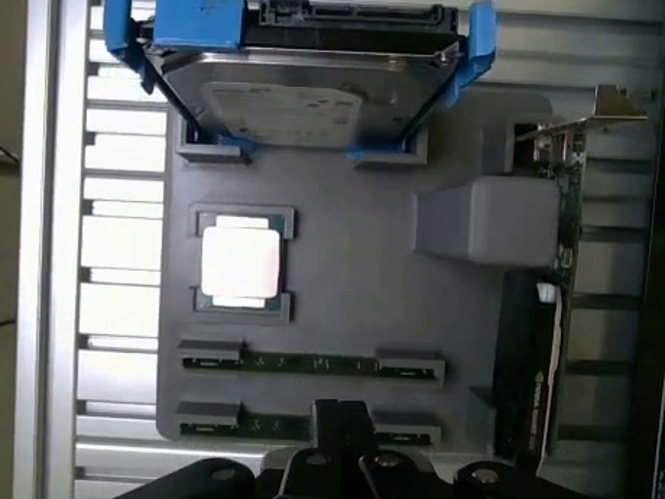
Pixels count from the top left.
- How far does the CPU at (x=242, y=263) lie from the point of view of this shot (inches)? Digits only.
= 12.1
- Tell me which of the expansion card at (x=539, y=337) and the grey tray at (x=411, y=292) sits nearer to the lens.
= expansion card
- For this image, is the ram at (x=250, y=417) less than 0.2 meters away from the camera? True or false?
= false
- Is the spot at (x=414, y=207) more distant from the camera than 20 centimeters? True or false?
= true
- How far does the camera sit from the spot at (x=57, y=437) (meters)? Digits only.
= 0.326
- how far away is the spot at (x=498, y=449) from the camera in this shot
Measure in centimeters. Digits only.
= 29.1
